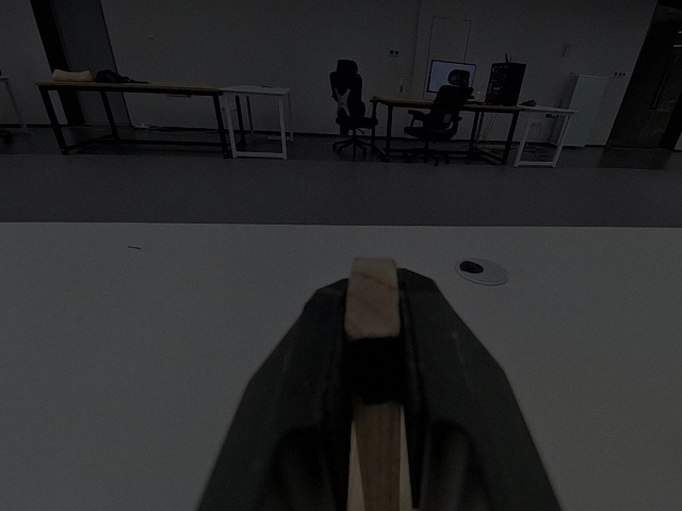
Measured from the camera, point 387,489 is 9.1 centimeters away.
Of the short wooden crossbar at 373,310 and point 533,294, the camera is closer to the short wooden crossbar at 373,310.
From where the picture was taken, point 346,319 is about 6.9 centimeters away.
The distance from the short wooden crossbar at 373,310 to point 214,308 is 22.2 centimeters.
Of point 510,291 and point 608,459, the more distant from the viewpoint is point 510,291.
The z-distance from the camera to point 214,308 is 26.0 centimeters.
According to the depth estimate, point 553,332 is 26.2 centimeters from the camera.
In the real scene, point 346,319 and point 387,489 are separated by 5.8 centimeters, point to point.
